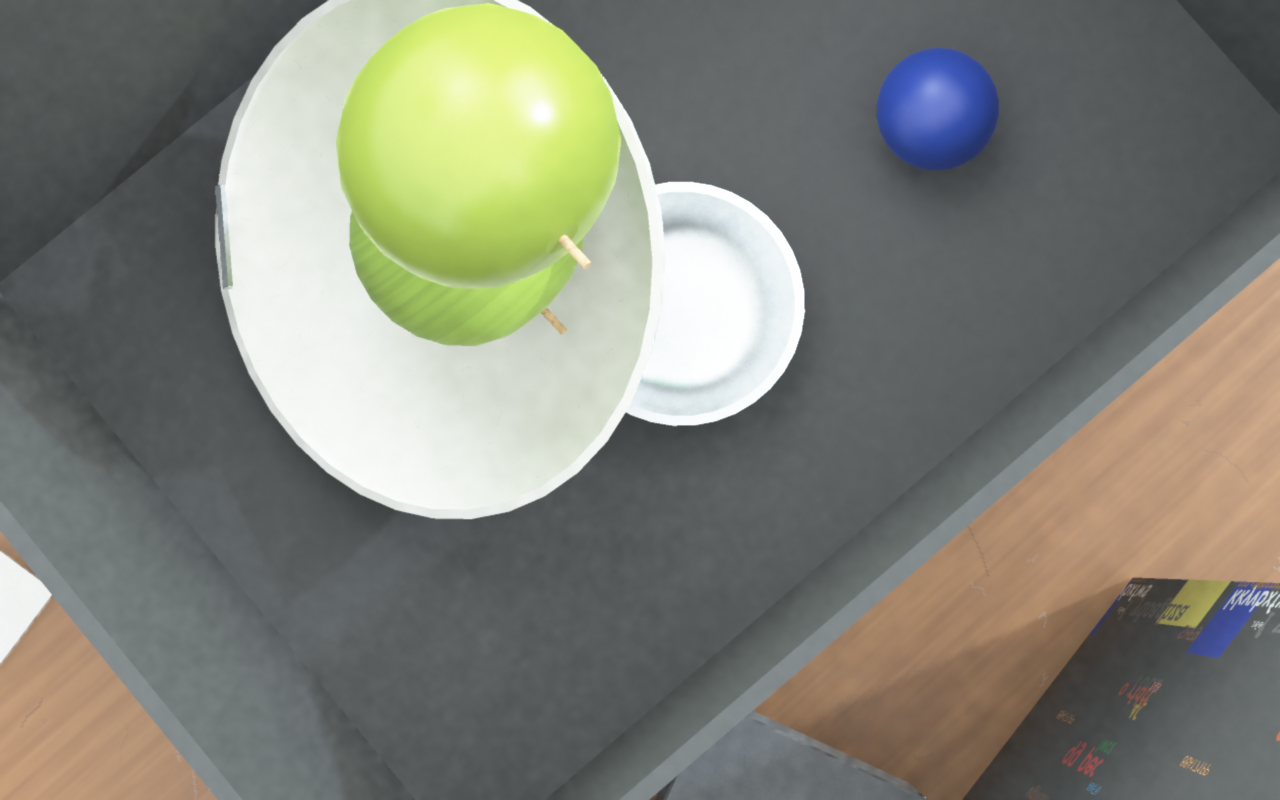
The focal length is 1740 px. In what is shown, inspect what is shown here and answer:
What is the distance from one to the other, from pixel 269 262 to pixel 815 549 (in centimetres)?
20.5

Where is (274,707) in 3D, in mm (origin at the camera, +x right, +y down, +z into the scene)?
(-105, 88, 500)

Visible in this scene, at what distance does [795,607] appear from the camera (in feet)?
1.665

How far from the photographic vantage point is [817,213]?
59.1cm

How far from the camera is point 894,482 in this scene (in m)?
0.582

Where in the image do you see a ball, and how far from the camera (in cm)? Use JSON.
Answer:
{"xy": [937, 109], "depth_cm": 55.4}

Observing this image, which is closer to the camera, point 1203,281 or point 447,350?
point 1203,281

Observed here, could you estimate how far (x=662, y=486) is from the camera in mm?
582

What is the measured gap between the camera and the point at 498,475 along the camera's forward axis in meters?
0.546

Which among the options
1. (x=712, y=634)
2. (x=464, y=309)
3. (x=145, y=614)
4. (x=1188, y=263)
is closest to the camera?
(x=145, y=614)

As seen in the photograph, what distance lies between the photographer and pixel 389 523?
22.89 inches

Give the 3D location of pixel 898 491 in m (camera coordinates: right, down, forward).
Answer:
(0.086, 0.031, 0.582)

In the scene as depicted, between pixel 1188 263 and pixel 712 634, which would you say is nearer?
pixel 1188 263

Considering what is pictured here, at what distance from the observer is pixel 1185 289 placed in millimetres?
473

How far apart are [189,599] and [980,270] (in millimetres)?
279

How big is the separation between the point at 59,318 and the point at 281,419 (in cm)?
8.9

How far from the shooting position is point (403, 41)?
433mm

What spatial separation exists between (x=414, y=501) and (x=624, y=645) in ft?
0.288
